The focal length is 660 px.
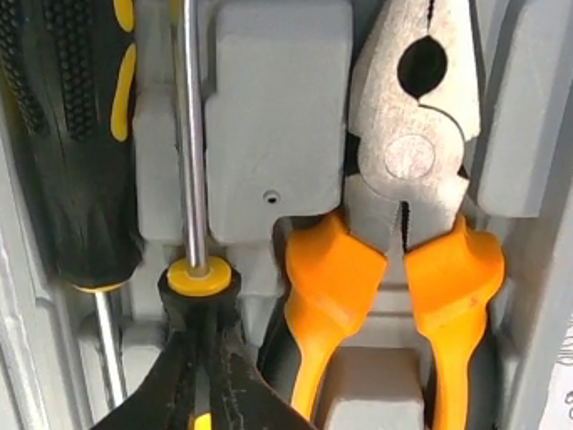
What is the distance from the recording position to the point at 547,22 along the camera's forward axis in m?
0.12

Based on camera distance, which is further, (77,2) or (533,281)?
(533,281)

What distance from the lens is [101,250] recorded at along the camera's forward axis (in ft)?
0.43

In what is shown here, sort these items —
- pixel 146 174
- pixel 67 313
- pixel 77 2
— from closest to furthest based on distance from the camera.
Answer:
pixel 77 2 → pixel 146 174 → pixel 67 313

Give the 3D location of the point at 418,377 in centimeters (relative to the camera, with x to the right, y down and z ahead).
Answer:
(3.0, 3.7, 15.3)

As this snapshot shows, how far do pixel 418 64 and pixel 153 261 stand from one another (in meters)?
0.07

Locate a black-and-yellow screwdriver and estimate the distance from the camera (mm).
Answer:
[61,72], 111 mm

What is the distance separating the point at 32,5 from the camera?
105mm

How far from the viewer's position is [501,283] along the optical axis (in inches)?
5.79

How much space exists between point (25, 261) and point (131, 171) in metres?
0.04

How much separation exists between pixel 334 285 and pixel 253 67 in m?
0.05

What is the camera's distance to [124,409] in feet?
0.30

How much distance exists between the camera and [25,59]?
0.11 meters

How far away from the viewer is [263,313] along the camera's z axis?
0.487ft

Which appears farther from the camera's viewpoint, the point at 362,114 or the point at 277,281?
the point at 277,281

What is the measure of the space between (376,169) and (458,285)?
30 millimetres

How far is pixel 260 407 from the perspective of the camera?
0.10 metres

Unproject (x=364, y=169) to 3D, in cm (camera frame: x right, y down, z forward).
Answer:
(1.4, -0.8, 12.6)
